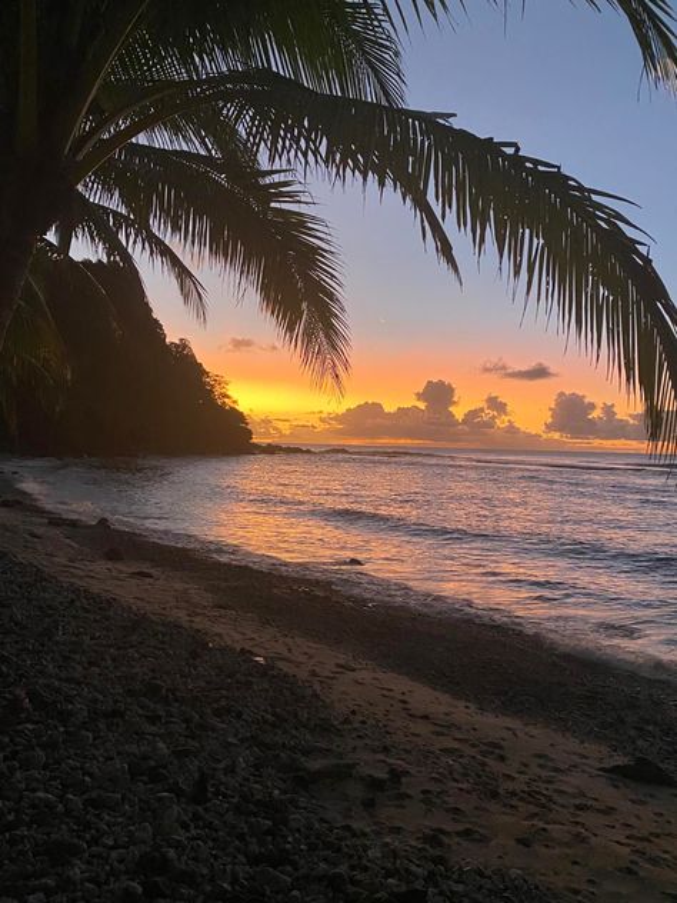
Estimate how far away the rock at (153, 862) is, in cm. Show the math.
Edges: (136, 863), (174, 863)
Real size: about 11.2 cm
Size in the image = 174 - 136 = 38 px
Focal length: about 700 px
Distance = focal length * real size / size in the image = 700 * 11.2 / 38 = 206.3 cm
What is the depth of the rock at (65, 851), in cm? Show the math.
Edges: (44, 850), (85, 850)
Real size: about 11.6 cm
Size in the image = 85 - 44 = 41 px
Distance = focal length * real size / size in the image = 700 * 11.6 / 41 = 198.0 cm
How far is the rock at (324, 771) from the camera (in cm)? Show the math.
Edges: (299, 773), (356, 768)
Real size: about 25.7 cm
Size in the image = sqrt((356 - 299)^2 + (773 - 768)^2) = 57 px
Distance = focal length * real size / size in the image = 700 * 25.7 / 57 = 315.6 cm
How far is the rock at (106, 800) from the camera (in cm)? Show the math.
Edges: (86, 799), (122, 801)
Real size: about 12.1 cm
Size in the image = sqrt((122 - 86)^2 + (801 - 799)^2) = 36 px
Distance = focal length * real size / size in the image = 700 * 12.1 / 36 = 235.3 cm
